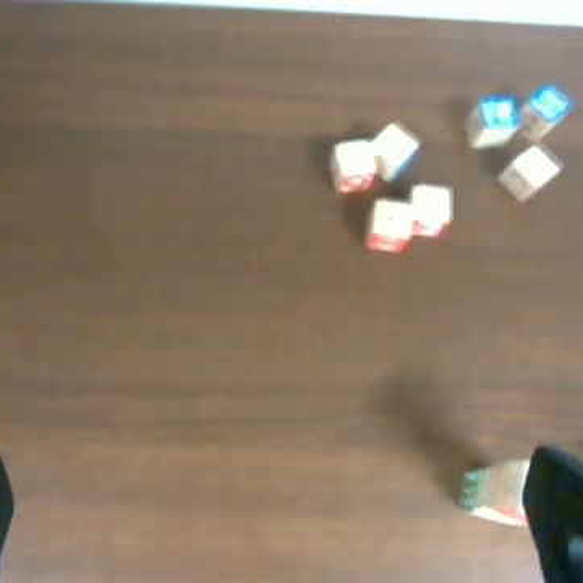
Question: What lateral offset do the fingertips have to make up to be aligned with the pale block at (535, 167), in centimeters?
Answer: Best guess: 22.5 cm right.

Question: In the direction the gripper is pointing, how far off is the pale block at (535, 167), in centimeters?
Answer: Around 37.9 cm forward.

